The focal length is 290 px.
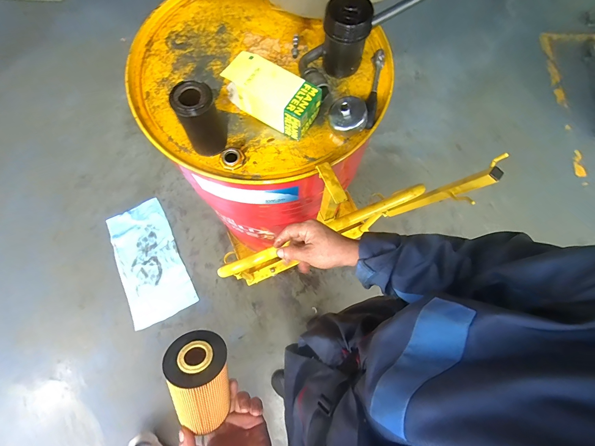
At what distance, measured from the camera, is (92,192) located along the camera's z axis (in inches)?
61.97

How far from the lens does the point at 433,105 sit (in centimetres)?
164.4

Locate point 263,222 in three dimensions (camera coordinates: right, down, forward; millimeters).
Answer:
(-107, -3, 897)

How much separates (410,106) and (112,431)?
2144 mm

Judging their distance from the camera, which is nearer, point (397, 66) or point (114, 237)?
point (114, 237)

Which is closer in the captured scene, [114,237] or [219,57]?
[219,57]

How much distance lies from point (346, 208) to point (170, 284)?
3.073ft

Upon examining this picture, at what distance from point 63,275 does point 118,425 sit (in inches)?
29.23

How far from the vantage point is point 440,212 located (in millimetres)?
1479

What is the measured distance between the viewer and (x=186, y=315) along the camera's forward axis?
1.345m

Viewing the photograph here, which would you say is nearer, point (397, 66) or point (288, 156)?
point (288, 156)

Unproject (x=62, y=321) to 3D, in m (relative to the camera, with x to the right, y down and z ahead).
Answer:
(-1.082, 0.454, 1.324)

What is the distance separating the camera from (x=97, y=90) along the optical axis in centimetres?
167.9

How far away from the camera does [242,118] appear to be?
0.604 metres

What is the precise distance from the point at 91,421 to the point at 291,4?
5.752ft

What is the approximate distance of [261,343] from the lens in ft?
4.364

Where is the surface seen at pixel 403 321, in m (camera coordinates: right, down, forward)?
(0.112, 0.104, 0.304)

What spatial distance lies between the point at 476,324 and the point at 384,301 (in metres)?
0.262

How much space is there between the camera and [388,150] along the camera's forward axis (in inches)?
62.28

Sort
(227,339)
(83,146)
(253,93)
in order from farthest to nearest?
(83,146) > (227,339) > (253,93)

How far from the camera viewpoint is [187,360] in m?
0.335

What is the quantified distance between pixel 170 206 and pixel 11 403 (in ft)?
3.659

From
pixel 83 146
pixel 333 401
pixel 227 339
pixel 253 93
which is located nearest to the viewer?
pixel 333 401
